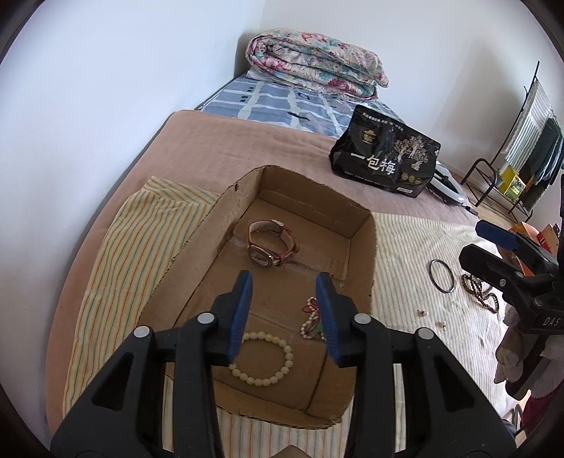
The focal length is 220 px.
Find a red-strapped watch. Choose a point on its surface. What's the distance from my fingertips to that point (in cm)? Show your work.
Where the fingertips would meet: pixel (282, 278), depth: about 13.1 cm
Red-strapped watch: pixel (265, 258), depth: about 23.4 cm
Ahead = object depth - fingertip depth = 23.4 - 13.1 = 10.3 cm
Right of the fingertips: about -1.9 cm
Down from the fingertips: about 0.5 cm
Straight-line distance = sqrt(ahead^2 + right^2 + down^2) = sqrt(10.3^2 + (-1.9)^2 + 0.5^2) = 10.5 cm
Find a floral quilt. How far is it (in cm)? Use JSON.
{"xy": [318, 62], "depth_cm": 84.4}
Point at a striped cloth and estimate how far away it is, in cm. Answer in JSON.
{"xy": [149, 229], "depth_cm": 24.0}
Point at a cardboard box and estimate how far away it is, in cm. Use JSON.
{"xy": [333, 231], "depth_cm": 30.9}
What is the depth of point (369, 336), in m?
0.062
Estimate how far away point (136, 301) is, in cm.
18.1
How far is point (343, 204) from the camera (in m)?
0.279
